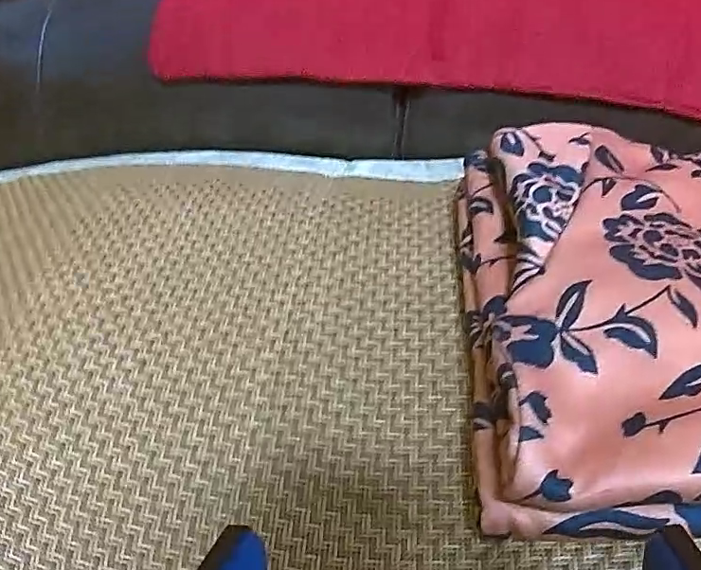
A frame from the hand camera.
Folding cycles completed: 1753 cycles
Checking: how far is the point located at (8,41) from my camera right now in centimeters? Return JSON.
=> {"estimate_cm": 42.1}
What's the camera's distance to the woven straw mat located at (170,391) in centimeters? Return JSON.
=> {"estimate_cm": 26.6}
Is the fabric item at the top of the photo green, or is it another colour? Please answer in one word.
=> Red.
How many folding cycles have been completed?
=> 1753 cycles.
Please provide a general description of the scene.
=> A woven, straw-coloured mat with a pale border lies over a dark, leather-like surface. A folded pink fabric with a dark floral pattern rests on the right side, and a red fabric item lies across the top. Two blue and black gripper tips are visible at the bottom edge.
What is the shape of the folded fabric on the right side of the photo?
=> It is folded into a roughly rectangular bundle.
